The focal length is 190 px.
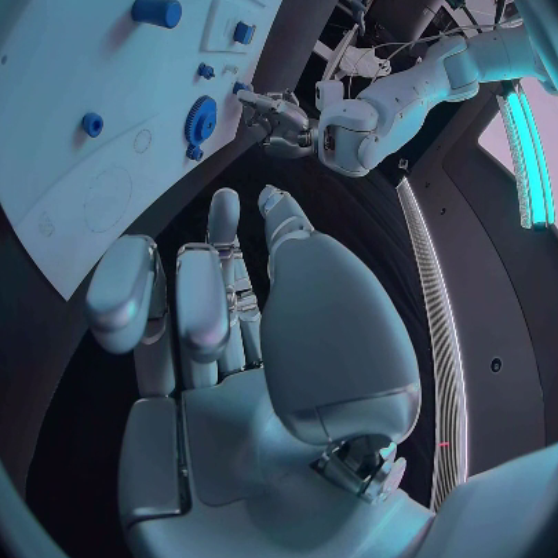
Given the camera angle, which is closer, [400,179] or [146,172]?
[146,172]

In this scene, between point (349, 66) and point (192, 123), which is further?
point (349, 66)

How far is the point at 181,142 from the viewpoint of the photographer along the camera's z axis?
0.209 metres

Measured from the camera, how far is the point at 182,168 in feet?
0.820

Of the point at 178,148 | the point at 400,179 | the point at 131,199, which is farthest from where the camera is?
the point at 400,179

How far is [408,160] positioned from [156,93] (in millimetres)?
3198

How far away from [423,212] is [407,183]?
68.5cm

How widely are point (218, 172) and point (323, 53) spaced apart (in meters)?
1.511

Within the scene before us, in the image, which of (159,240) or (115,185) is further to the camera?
(159,240)

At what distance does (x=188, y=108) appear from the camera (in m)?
0.180

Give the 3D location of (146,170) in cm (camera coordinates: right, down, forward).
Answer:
(-16.1, -10.3, 17.4)

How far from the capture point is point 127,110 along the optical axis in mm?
103

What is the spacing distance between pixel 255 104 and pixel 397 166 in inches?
113.56

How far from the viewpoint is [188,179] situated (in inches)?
11.94

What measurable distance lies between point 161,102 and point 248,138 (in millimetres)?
386

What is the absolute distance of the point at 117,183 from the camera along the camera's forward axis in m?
0.141

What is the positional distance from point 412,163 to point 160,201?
325.0 cm

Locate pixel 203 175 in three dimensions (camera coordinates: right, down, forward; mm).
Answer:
(-164, -176, 354)

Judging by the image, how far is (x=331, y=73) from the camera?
1109 millimetres

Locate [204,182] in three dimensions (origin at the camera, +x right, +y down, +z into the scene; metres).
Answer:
(-0.169, -0.173, 0.377)

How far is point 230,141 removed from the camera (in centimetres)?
36.1

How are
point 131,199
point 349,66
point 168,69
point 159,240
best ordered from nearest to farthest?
point 168,69, point 131,199, point 159,240, point 349,66

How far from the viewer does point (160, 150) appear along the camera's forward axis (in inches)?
7.07
